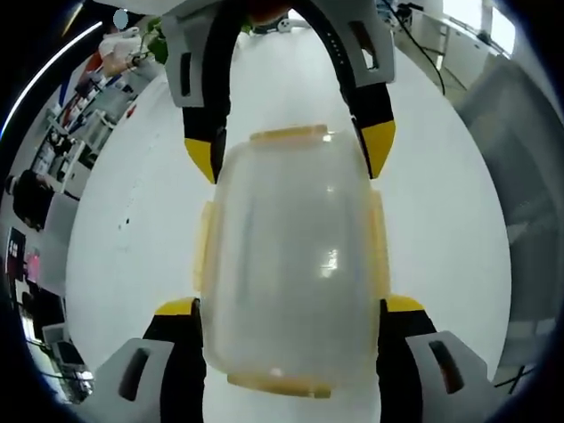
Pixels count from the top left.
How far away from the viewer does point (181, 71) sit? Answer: Approx. 7.3 cm
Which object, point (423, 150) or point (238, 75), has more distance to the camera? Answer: Point (238, 75)
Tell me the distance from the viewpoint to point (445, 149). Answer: Approx. 17.2 cm
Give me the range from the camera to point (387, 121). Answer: Approx. 8.5 cm
